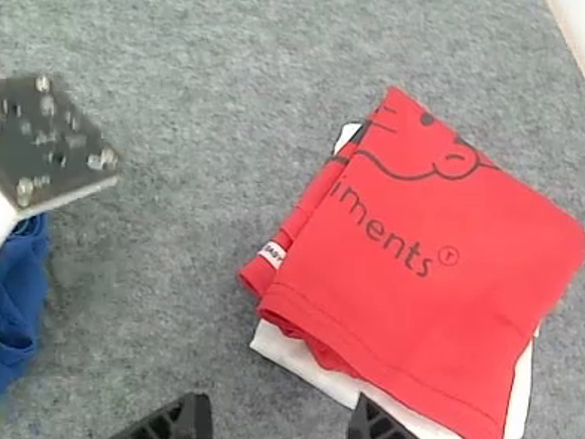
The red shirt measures 16.9cm across.
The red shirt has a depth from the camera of 37.0cm.
